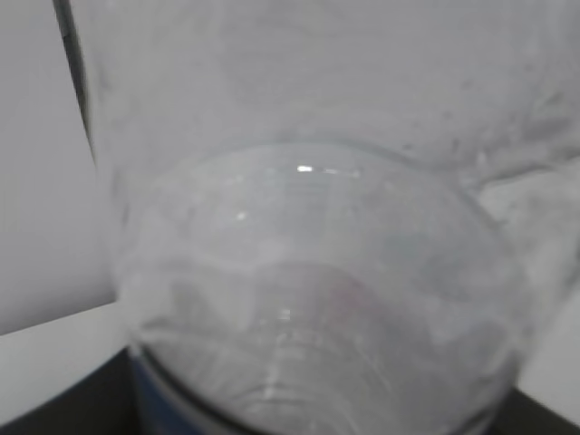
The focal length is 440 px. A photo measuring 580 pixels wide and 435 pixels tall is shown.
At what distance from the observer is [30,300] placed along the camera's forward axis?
0.888 feet

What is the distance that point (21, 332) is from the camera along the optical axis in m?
0.24

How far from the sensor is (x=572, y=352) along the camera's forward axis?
23.3 centimetres

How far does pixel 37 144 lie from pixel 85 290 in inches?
3.92

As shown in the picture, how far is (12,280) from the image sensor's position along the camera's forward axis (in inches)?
10.24

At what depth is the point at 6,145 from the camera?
0.744ft

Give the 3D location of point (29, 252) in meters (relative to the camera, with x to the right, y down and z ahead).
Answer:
(-0.149, 0.028, 0.257)

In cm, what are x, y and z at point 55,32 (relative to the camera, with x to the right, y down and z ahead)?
(-11.0, -8.0, 21.2)

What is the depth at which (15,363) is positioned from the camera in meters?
0.22

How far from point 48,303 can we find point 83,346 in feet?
0.21

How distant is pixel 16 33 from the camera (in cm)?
20.5

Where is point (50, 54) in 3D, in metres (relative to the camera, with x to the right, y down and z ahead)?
(-0.115, -0.071, 0.215)

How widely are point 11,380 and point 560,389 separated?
0.26m

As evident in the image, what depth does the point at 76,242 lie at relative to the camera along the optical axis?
0.871 ft

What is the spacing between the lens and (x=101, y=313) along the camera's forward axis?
25.4cm
